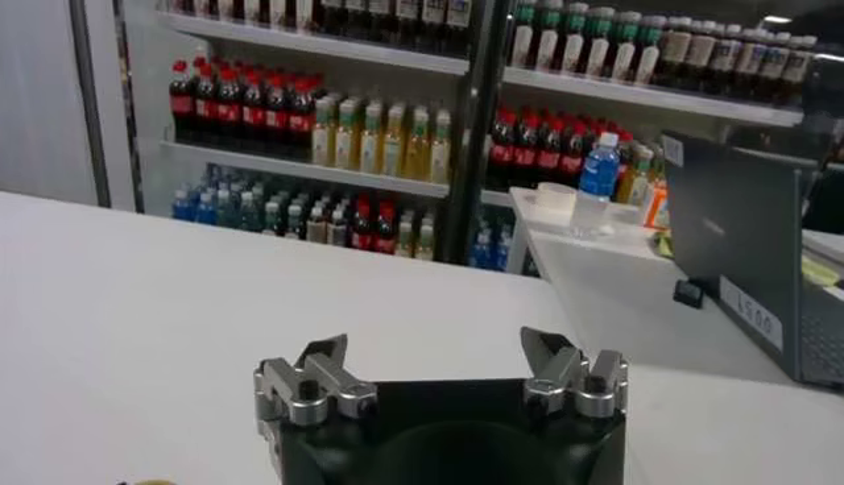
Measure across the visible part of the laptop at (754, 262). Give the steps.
Real size ≈ 28.3 cm
Edges: (720, 145), (786, 372)
Apparent size = √((786 - 720)² + (372 - 145)²) = 236 px
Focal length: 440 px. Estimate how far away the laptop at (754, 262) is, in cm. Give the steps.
Distance = focal length × real size / apparent size = 440 × 28.3 / 236 = 52.8 cm
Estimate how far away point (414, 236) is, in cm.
143.3
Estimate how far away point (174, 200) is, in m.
1.377
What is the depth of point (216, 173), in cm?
160.0
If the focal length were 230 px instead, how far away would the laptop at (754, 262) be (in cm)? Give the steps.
Distance = focal length × real size / apparent size = 230 × 28.3 / 236 = 27.6 cm
